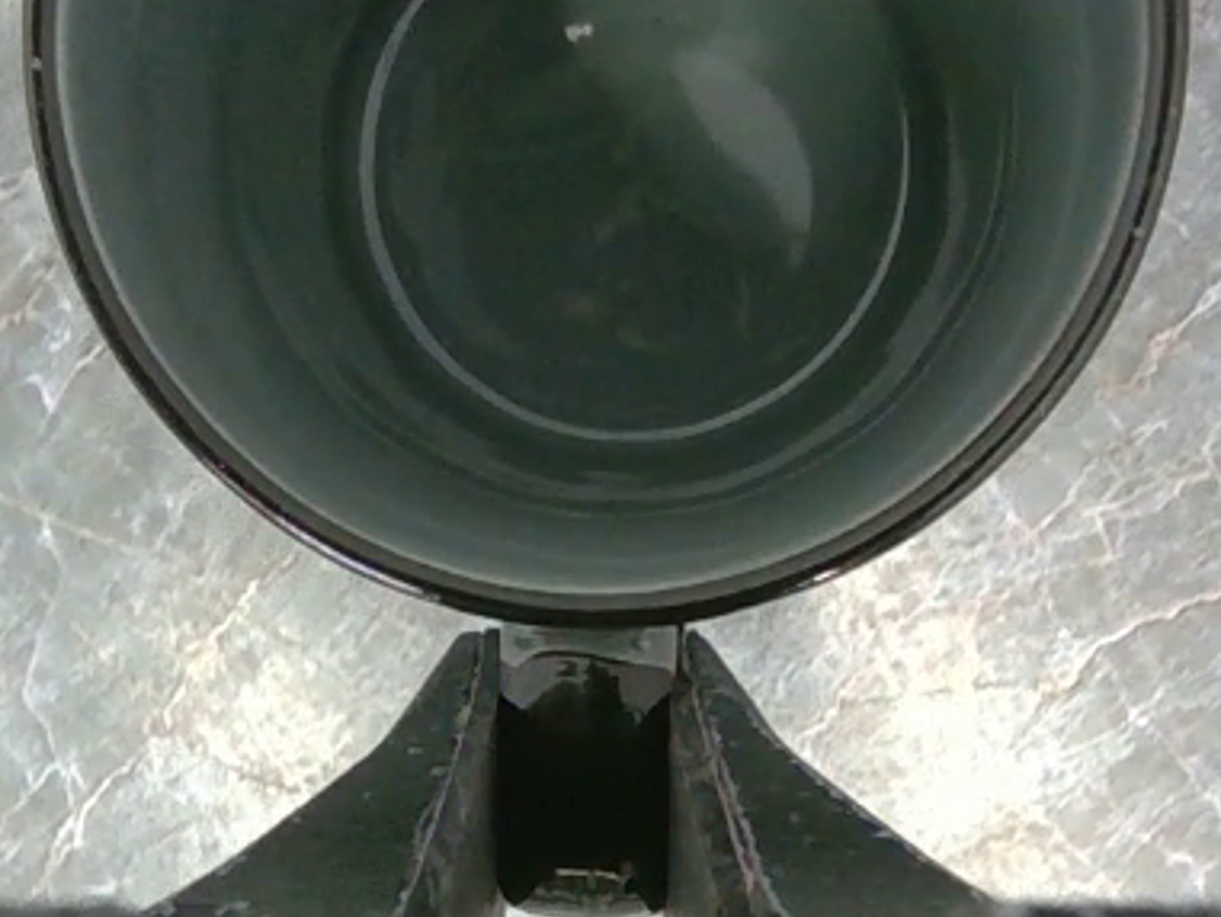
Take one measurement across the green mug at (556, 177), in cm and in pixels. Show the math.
Real span ≈ 8.5 cm
Edges: (46, 177), (1164, 177)
Span in the image = 1164 − 46 = 1118 px
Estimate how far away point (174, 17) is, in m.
0.117
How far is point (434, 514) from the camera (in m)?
0.119
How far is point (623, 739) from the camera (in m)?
0.125
